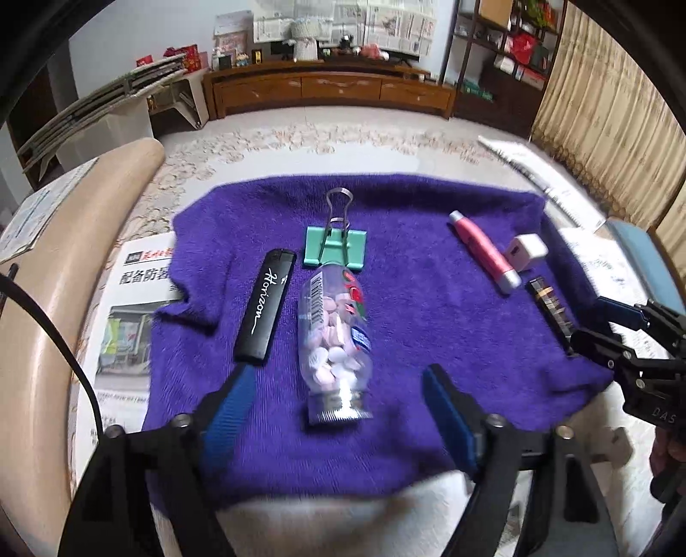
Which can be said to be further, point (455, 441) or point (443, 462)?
point (443, 462)

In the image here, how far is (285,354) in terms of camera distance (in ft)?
0.485

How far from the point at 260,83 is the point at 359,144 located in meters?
1.644

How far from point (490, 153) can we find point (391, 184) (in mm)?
316

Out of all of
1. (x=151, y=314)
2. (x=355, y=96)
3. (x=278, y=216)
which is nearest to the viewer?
(x=151, y=314)

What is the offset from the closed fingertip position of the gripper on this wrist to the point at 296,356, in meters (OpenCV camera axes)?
(-0.024, -0.001, 0.017)

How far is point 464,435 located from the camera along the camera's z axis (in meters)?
0.067

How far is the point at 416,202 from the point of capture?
0.215 meters

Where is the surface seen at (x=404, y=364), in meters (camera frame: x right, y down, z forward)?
(0.039, 0.039, 0.148)

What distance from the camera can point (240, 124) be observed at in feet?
4.367

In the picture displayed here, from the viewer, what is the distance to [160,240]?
0.655ft

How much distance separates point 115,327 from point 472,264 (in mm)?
291

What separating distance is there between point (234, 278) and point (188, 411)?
9.7 cm

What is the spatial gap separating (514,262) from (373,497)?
0.695ft

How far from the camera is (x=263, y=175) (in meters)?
0.257

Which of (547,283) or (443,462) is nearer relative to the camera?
(443,462)

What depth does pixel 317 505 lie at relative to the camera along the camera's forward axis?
0.106 metres

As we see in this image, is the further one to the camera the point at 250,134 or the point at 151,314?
the point at 250,134

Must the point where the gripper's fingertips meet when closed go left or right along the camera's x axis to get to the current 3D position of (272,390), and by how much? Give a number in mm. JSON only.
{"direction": "left", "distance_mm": 36}

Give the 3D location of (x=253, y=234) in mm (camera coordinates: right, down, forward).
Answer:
(-65, -49, 190)

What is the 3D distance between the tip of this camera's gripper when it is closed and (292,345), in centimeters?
3.4

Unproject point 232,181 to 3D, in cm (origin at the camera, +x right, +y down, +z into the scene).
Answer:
(-11.6, -12.8, 25.1)

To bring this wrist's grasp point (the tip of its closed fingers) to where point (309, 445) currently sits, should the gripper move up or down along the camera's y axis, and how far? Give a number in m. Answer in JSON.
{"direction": "down", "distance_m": 0.041}

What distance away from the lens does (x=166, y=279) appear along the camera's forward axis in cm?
17.7

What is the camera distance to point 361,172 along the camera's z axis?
26.7 centimetres

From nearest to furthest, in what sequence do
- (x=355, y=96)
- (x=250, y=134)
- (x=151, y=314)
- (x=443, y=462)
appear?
(x=443, y=462) → (x=151, y=314) → (x=250, y=134) → (x=355, y=96)

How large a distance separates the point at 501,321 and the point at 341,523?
169 millimetres
